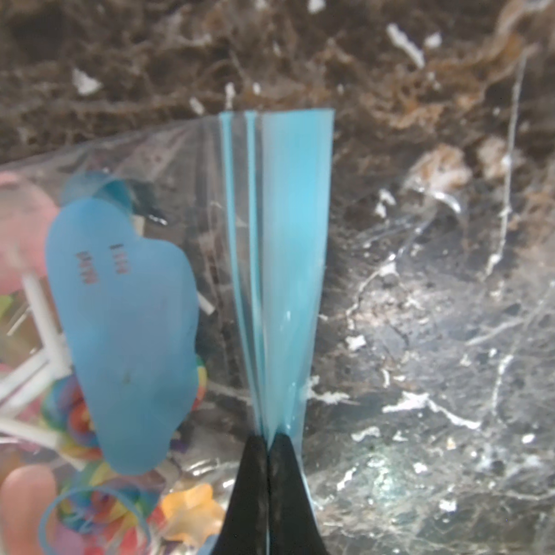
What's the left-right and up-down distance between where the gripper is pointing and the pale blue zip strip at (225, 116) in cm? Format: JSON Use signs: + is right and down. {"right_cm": -0.9, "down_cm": -8.7}
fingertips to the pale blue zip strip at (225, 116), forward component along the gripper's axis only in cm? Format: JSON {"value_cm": 1.5}
